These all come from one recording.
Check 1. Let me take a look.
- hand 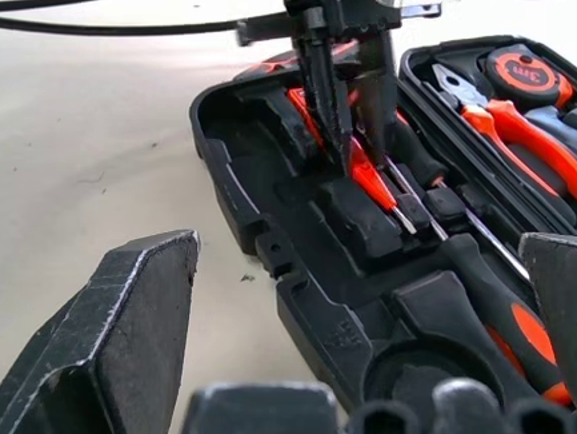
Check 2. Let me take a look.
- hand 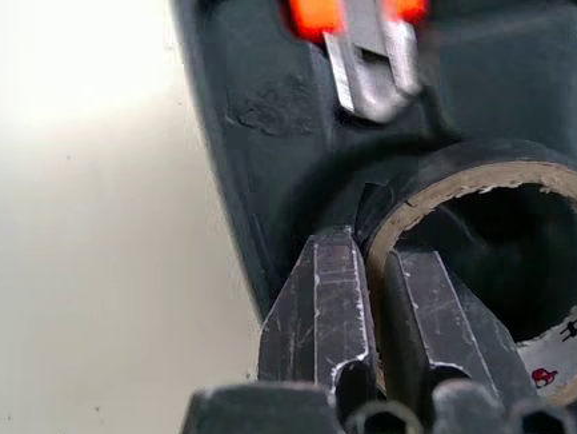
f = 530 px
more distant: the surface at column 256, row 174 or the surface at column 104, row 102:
The surface at column 104, row 102.
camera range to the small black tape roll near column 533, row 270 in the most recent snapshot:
0.105 m.
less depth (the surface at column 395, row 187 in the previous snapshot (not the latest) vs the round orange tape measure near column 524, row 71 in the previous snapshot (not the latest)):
The surface at column 395, row 187 in the previous snapshot (not the latest).
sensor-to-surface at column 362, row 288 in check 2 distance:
0.075 m.
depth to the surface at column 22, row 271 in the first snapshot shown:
0.248 m.
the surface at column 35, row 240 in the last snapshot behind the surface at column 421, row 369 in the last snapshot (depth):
0.082 m.
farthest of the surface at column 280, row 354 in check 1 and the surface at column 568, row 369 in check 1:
The surface at column 280, row 354 in check 1.
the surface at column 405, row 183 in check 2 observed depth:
0.099 m.
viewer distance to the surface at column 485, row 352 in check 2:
0.065 m.
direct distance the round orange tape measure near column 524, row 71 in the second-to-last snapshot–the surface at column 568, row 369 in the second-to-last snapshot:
0.334 m.
